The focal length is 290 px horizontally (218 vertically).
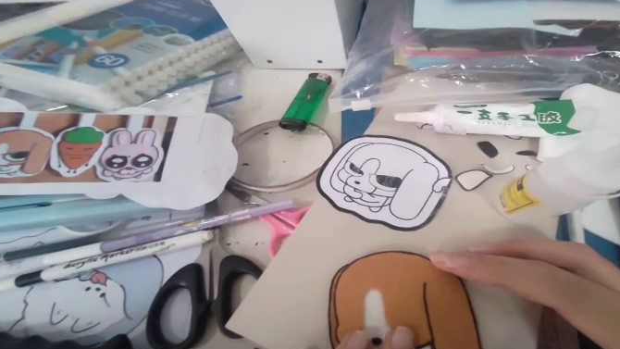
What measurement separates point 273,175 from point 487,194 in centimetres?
14.7

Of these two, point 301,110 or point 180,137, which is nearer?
point 180,137

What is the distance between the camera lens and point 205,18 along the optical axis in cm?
27.1

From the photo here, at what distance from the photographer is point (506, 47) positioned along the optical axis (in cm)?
15.1

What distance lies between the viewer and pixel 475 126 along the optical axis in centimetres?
16.7

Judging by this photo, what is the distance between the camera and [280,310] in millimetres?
157

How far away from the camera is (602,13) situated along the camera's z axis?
0.491ft

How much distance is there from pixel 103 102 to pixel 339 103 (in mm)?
156

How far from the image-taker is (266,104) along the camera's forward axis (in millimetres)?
264

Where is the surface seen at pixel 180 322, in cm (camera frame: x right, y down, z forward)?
(-6.9, 10.8, 19.3)

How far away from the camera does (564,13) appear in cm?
15.3

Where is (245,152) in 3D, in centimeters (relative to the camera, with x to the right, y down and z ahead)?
(-4.9, -2.4, 24.3)

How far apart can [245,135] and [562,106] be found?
23.5 centimetres

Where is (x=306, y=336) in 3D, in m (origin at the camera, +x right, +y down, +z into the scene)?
(0.000, 0.098, 0.148)

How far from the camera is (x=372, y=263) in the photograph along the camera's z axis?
0.505ft

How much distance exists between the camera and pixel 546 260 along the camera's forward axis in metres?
0.12

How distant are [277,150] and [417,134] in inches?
4.31

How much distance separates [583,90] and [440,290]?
194 mm

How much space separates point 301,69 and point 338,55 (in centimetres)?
3.9
